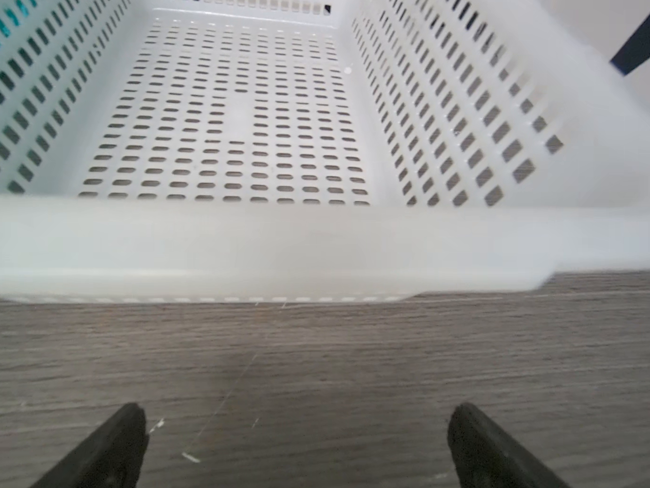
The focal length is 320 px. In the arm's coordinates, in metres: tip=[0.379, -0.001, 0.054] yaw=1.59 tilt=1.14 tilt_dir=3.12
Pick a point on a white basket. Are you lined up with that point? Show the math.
White basket: pixel (347, 127)
Where the gripper would land if it went straight down: (297, 440)
Error right in the picture: about 0.030 m
Error up in the picture: about 0.179 m
Picture right, in the arm's axes = (cos(yaw), sin(yaw)) = (cos(1.59), sin(1.59)) = (-0.019, 1.000)
Picture up, in the arm's axes = (-sin(yaw), cos(yaw)) = (-1.000, -0.019)
Move = error right * picture right + error up * picture up = 0.030 * (-0.019, 1.000) + 0.179 * (-1.000, -0.019) = (-0.180, 0.027) m
Target = tip + move = (0.379, -0.001) + (-0.180, 0.027) = (0.199, 0.026) m
Distance to move = sqrt((-0.180)^2 + 0.027^2) = 0.182 m
Lined up (within 0.02 m)? 0.182 >= 0.02, so no
